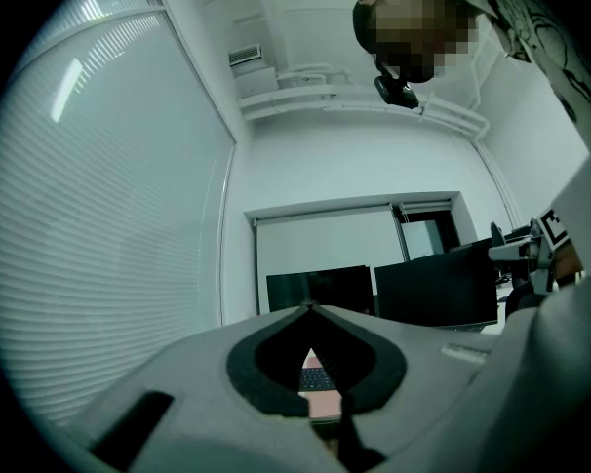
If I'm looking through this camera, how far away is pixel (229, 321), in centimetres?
79.5

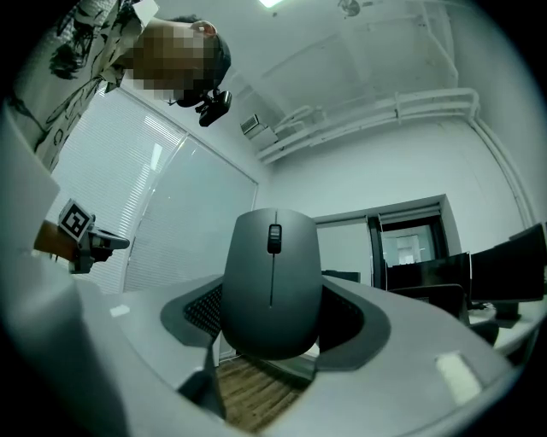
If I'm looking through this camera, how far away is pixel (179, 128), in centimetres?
104.1

